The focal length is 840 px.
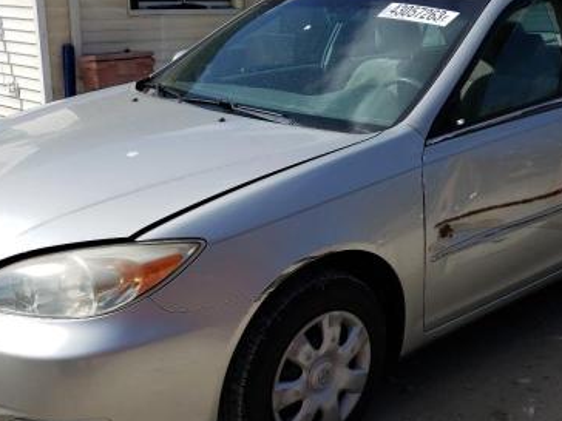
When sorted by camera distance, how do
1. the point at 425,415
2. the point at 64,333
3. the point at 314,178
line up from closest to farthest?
the point at 64,333
the point at 314,178
the point at 425,415

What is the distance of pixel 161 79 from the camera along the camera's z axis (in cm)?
412

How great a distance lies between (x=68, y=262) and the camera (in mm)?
2432

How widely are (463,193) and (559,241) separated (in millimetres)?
807

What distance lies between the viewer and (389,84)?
3.29 m

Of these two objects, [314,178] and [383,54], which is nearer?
[314,178]

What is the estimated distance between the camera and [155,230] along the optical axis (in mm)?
2466

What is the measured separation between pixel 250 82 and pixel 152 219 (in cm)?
134

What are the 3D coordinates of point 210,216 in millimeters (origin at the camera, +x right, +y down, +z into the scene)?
(-209, 19, 2528)

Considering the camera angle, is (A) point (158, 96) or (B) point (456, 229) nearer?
(B) point (456, 229)

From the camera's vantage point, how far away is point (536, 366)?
3.73 meters

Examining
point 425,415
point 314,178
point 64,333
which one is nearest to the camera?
point 64,333

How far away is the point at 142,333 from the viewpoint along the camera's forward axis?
2368mm

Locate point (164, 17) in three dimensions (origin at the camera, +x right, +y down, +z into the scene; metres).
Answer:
(-1.27, -2.11, 9.46)

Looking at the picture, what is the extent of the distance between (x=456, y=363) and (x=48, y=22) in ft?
20.3

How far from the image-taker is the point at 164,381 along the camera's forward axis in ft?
7.97

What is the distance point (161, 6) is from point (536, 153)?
685 centimetres

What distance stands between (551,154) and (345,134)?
1021mm

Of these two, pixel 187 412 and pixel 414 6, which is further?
pixel 414 6

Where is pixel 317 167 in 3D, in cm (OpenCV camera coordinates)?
(12, -14, 280)

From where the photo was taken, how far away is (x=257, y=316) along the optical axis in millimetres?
2625

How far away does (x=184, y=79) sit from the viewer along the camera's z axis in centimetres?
398

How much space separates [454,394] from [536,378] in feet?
1.35
